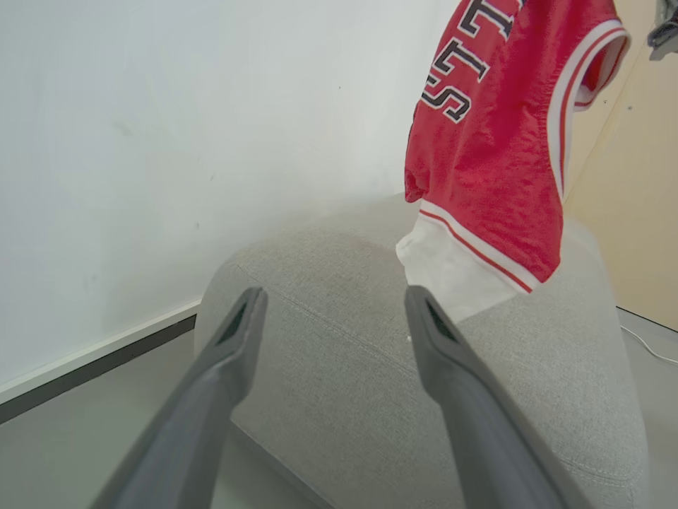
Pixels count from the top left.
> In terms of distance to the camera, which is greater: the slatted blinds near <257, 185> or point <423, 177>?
Not found.
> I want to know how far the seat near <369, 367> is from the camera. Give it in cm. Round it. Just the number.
36
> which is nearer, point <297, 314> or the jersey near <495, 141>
jersey near <495, 141>
